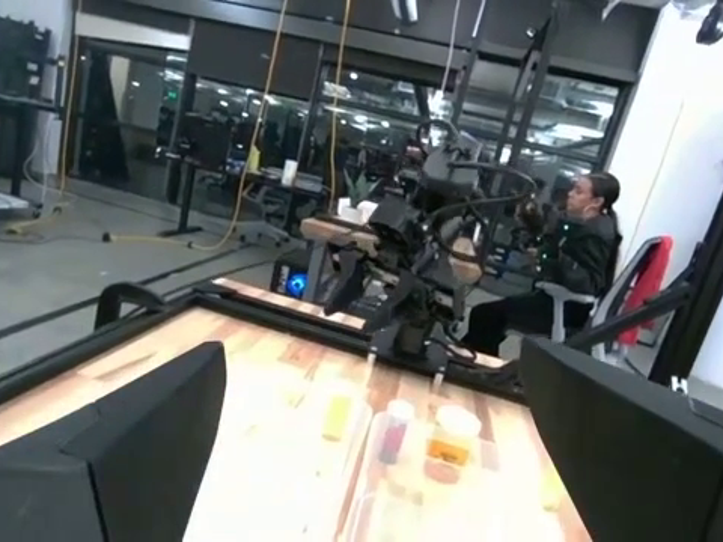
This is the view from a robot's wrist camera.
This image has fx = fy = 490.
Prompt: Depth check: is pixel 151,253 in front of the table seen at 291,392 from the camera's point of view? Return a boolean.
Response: false

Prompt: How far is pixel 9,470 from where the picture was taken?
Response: 4.4 centimeters or so.

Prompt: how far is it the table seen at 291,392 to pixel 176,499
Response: Around 54.5 centimeters, point to point.

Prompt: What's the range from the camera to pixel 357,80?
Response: The depth is 416.2 centimeters.

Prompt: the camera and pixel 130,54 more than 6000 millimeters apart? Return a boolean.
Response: false

